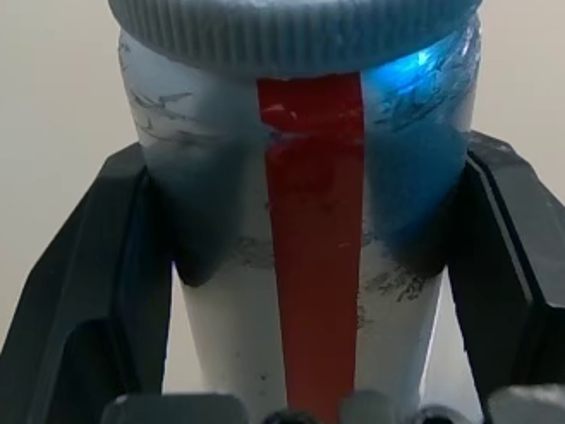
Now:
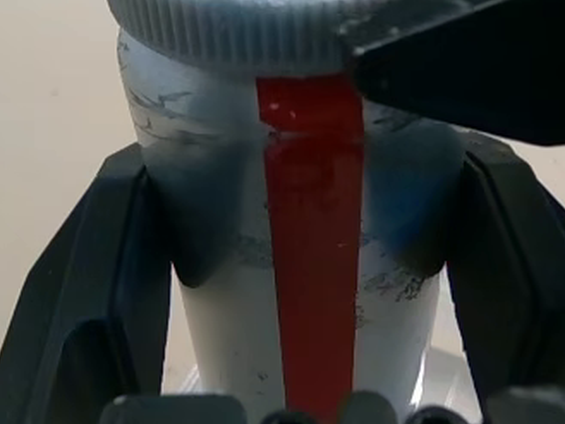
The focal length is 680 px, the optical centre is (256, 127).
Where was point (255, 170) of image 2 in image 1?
on the gripper
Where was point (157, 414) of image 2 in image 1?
on the gripper
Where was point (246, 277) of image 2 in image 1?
on the gripper
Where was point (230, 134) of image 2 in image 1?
on the gripper
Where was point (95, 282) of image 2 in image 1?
on the gripper
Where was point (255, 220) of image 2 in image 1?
on the gripper
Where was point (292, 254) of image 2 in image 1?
on the gripper
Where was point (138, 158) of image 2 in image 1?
on the gripper
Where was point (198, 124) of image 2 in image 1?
on the gripper
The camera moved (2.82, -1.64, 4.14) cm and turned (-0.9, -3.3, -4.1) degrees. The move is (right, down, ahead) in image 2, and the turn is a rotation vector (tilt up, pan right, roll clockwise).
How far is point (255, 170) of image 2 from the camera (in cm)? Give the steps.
Same point in image 1: it moves with the camera, so can't triangulate
Depth by eye ≈ 8.2 cm
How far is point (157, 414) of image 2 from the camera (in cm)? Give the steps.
Same point in image 1: it moves with the camera, so can't triangulate
Depth by eye ≈ 6.2 cm
